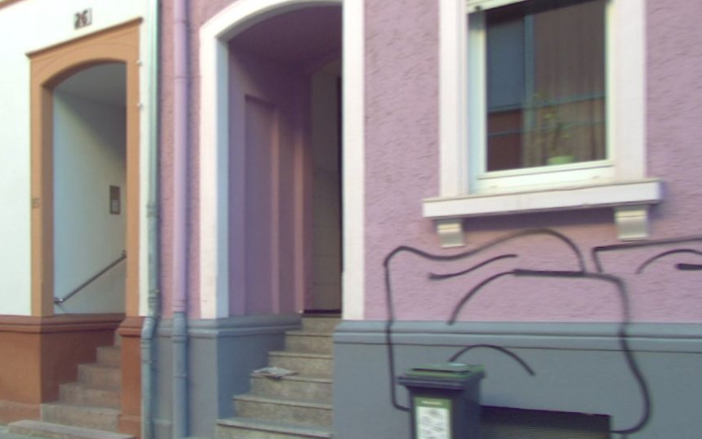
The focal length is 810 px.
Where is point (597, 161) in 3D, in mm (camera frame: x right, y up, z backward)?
(1561, 348, -5758)

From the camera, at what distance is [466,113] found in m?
5.95

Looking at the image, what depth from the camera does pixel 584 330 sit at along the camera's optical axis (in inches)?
214

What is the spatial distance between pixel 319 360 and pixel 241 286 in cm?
94

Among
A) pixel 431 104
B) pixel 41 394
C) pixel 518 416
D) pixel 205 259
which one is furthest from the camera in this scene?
pixel 41 394

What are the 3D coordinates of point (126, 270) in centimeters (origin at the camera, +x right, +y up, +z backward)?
(-263, -56, -923)

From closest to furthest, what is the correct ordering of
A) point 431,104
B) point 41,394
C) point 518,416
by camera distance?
point 518,416, point 431,104, point 41,394

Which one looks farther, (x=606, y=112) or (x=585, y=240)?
(x=606, y=112)

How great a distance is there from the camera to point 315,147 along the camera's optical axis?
851 cm

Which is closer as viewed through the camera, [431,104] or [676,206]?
[676,206]

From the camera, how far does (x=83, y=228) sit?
872 cm

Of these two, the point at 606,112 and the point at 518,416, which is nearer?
the point at 518,416

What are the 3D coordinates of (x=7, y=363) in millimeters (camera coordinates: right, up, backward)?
(-3715, -1508, -8213)

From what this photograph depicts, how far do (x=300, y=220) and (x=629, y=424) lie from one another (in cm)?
378

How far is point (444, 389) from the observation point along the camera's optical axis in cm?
507

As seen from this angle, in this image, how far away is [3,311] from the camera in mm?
8401

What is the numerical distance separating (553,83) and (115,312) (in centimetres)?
528

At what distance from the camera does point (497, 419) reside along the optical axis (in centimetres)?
558

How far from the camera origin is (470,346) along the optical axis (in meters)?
5.72

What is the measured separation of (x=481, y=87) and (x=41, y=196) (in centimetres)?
470

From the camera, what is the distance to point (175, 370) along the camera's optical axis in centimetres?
706

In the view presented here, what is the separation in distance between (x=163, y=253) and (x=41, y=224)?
176 centimetres

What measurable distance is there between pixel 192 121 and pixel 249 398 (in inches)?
97.3
